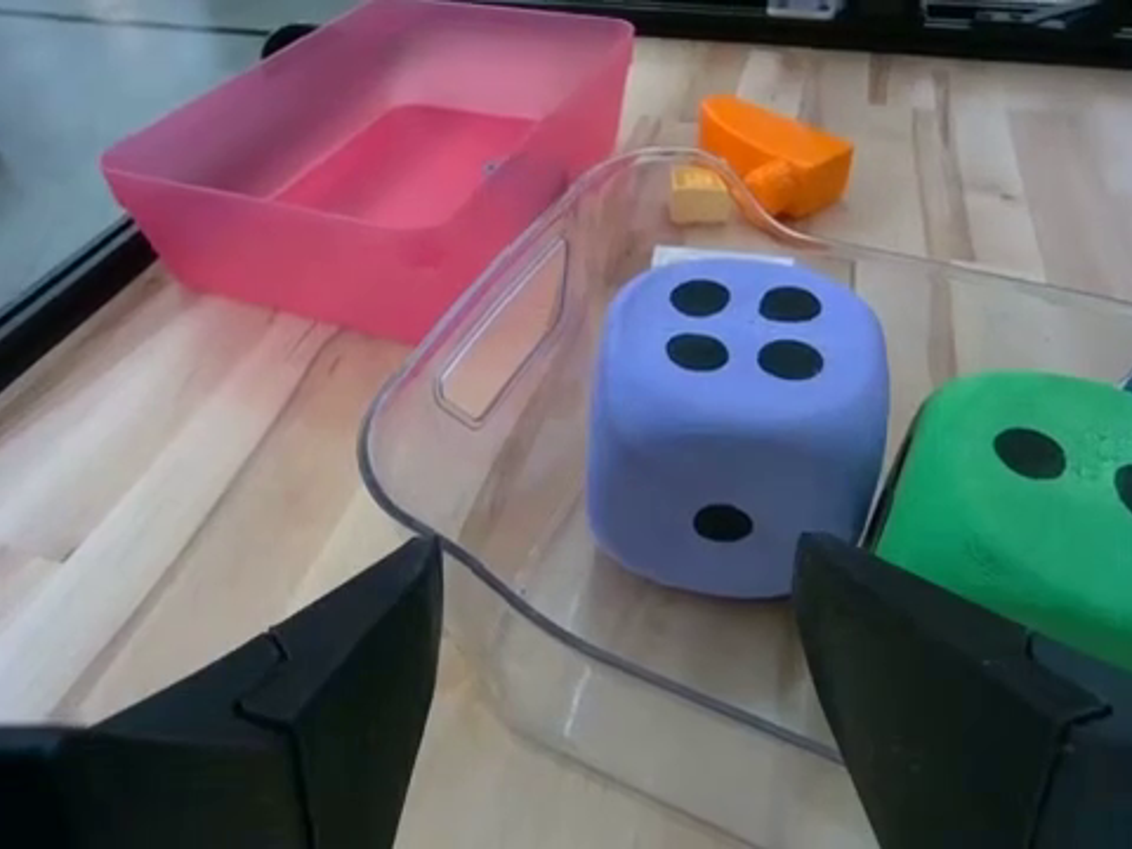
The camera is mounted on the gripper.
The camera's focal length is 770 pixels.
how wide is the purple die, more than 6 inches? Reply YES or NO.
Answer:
NO
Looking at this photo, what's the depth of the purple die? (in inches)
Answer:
7.7
